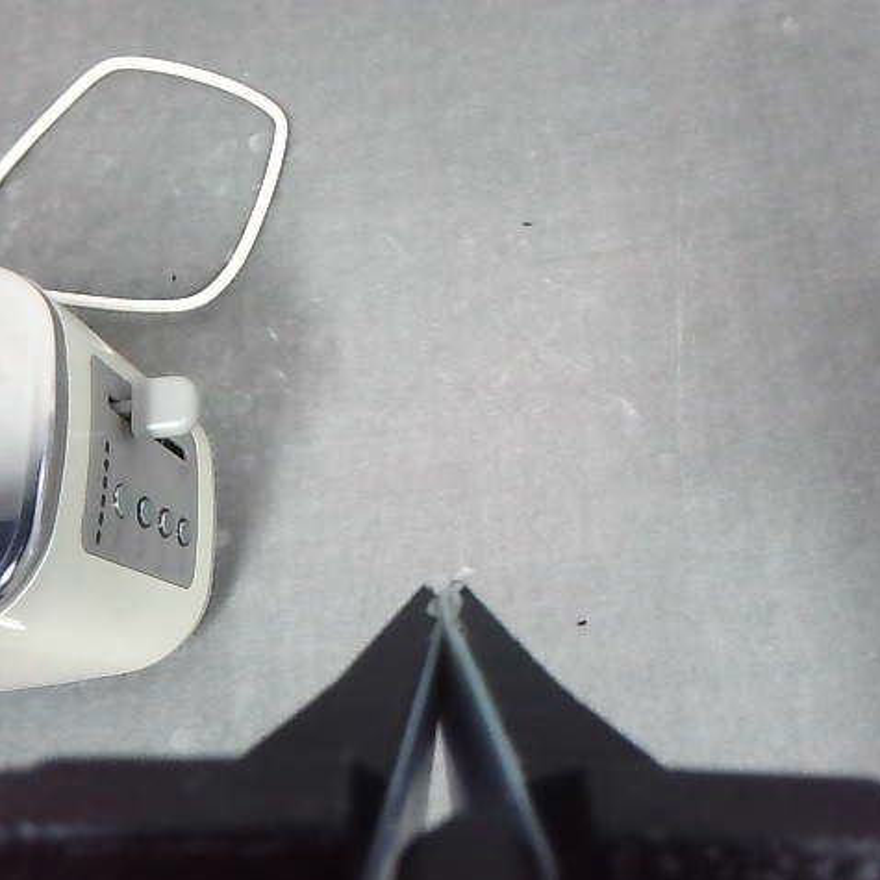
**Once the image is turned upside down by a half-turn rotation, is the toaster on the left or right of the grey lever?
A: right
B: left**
A

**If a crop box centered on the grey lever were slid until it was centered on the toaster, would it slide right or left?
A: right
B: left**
B

